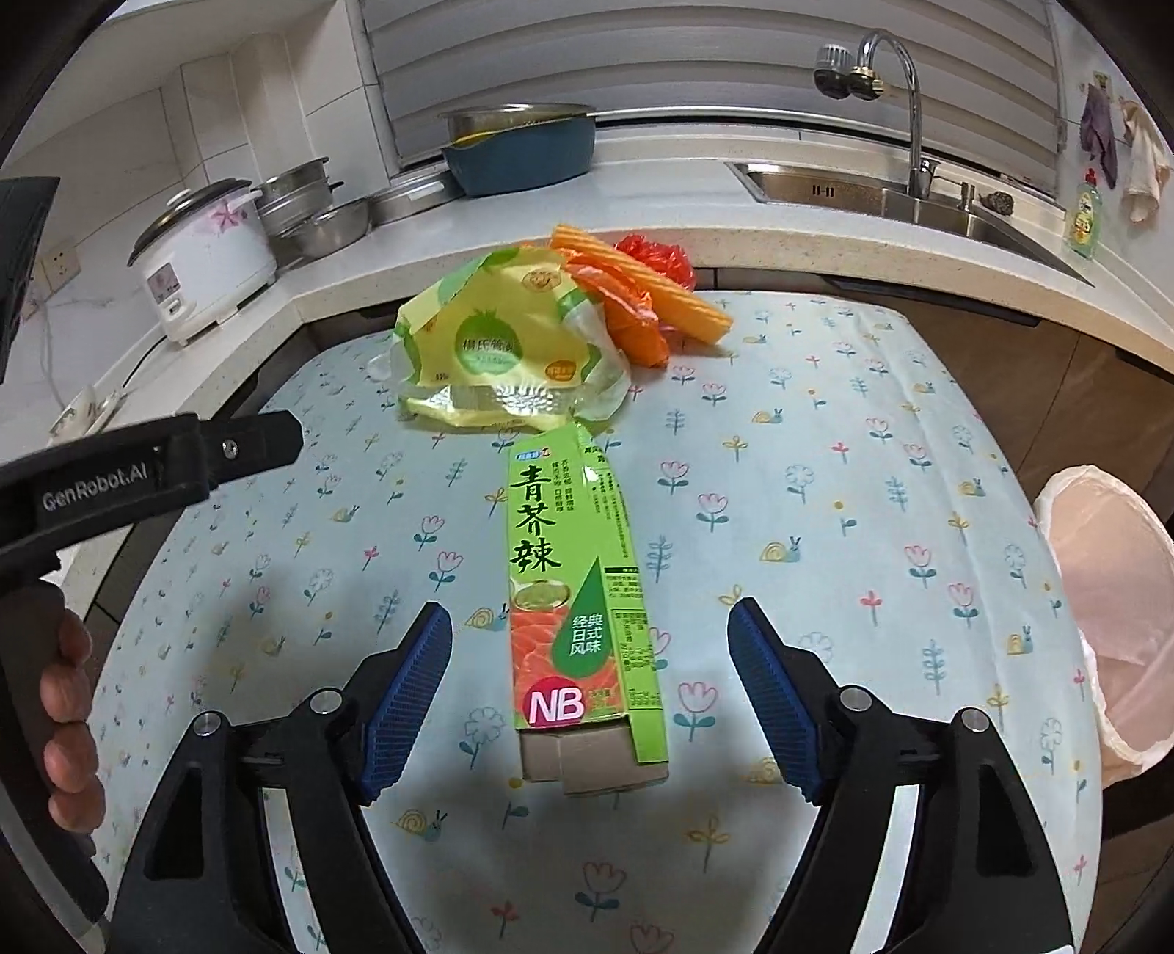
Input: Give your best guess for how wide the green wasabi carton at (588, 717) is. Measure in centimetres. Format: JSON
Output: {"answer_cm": 5.3}
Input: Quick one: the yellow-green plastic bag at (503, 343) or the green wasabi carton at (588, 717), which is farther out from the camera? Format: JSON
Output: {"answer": "yellow-green plastic bag"}
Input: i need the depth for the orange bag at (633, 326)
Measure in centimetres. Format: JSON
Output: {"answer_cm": 25.8}
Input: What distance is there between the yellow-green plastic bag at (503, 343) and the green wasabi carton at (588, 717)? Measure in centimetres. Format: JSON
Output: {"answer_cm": 21.7}
